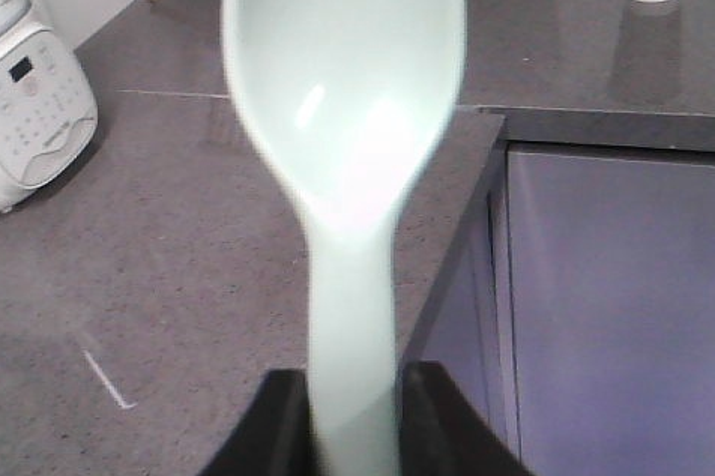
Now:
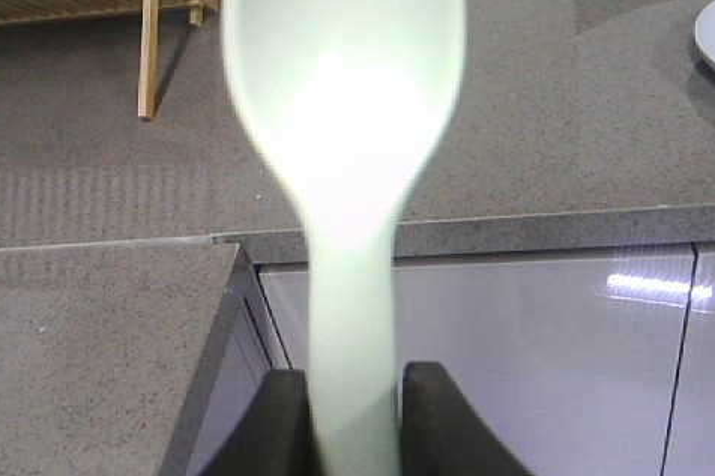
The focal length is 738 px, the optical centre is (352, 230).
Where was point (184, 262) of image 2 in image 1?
[452, 125]
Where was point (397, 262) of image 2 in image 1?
[652, 152]
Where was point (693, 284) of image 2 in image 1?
out of view
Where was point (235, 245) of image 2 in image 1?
[501, 117]
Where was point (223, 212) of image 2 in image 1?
[488, 90]
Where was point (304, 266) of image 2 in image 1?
[554, 149]
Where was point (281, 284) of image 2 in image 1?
[527, 166]
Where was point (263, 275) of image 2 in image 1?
[512, 154]
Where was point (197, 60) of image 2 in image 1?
out of view
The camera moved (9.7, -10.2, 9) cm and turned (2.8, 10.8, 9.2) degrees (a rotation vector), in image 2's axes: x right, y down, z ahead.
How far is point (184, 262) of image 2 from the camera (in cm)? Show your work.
Same point in image 1: (452, 125)
Lens distortion: small
Without the rotation = (452, 125) rotated by (-2.8, -10.8, -9.2) degrees = (298, 159)
Shift in x = 298 - 184 = 114 px
Pixels from centre = 298 - 352 = -54 px
Depth = (focal length · move right - pixels from centre · move ahead) / shift = (738 · 9.7 - (-54) · 9) / 114 = (7158.6 - (-486)) / 114 = 7644.6 / 114 = 67.1 cm
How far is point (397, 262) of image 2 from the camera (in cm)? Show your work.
Same point in image 1: (652, 152)
Lens distortion: small
Without the rotation = (652, 152) rotated by (-2.8, -10.8, -9.2) degrees = (487, 158)
Shift in y = 158 - 262 = -104 px
Pixels from centre = 158 - 230 = -72 px
Depth = (focal length · move down - pixels from centre · move ahead) / shift = (738 · (-10.2) - (-72) · 9) / (-104) = (-7527.6 - (-648)) / (-104) = -6879.6 / (-104) = 66.2 cm
